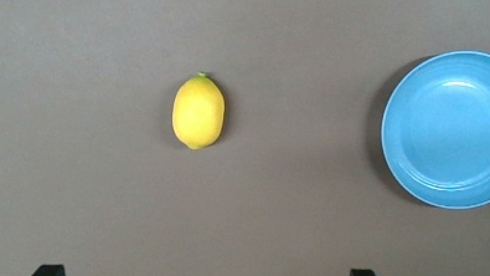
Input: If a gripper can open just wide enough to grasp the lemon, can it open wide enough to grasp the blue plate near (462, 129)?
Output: No.
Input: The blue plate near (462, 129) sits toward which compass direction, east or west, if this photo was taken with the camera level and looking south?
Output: West.
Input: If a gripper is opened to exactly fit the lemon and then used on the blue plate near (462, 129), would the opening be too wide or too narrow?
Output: Too narrow.
